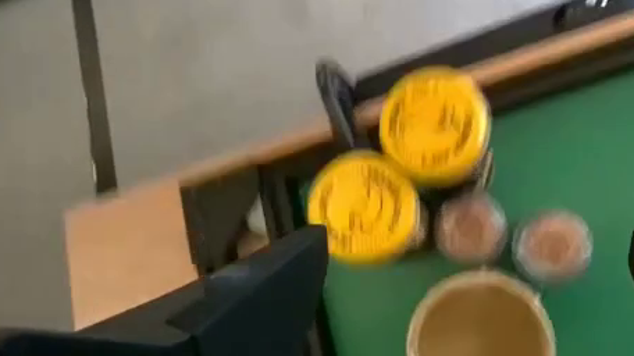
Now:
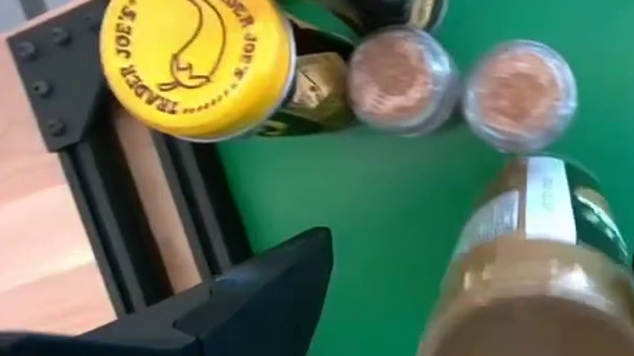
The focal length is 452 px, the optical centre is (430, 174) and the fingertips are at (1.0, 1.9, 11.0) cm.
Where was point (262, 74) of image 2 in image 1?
[402, 229]
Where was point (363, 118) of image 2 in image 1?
[445, 252]
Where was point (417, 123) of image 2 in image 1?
[483, 258]
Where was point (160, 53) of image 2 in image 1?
[344, 212]
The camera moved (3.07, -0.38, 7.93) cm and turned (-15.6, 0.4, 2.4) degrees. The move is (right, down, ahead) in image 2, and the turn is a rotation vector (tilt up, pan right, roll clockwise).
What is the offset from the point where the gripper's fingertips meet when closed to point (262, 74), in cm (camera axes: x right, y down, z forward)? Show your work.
Match in image 1: (402, 229)
Lens distortion: small
Corrected for the turn = (402, 229) rotated by (15.6, -0.4, -2.4) degrees = (398, 106)
Shift in x = 398 − 262 = 136 px
Pixels from centre = 398 − 430 = -32 px
Depth = (focal length × move right − pixels from centre × move ahead) ÷ shift = (452 × 3.07 − (-32) × 7.93) ÷ 136 = (1387.64 − (-253.76)) ÷ 136 = 1641.4 ÷ 136 = 12.1 cm
Right of the camera = (x − centre x) × depth ÷ focal length = (262 − 430) × 12.1 ÷ 452 = -4.5 cm
Down from the camera = (y − centre y) × depth ÷ focal length = (74 − 174) × 12.1 ÷ 452 = -2.7 cm
Offset = (right, down, depth) − fingertips = (-4.5, -2.7, 12.1) − (1.0, 1.9, 11.0) = (-5.5, -4.6, 1.1) cm
Between the fingers? no
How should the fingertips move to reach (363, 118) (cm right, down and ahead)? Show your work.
Match in image 1: (445, 252)
Lens distortion: small
Corrected for the turn = (445, 252) rotated by (15.6, -0.4, -2.4) degrees = (442, 127)
Shift in x = 442 − 363 = 79 px
Pixels from centre = 442 − 430 = 12 px
Depth = (focal length × move right − pixels from centre × move ahead) ÷ shift = (452 × 3.07 − 12 × 7.93) ÷ 79 = (1387.64 − 95.16) ÷ 79 = 1292.48 ÷ 79 = 16.4 cm
Right of the camera = (x − centre x) × depth ÷ focal length = (363 − 430) × 16.4 ÷ 452 = -2.4 cm
Down from the camera = (y − centre y) × depth ÷ focal length = (118 − 174) × 16.4 ÷ 452 = -2.0 cm
Offset = (right, down, depth) − fingertips = (-2.4, -2.0, 16.4) − (1.0, 1.9, 11.0) = (-3.4, -3.9, 5.4) cm
Between the fingers? no
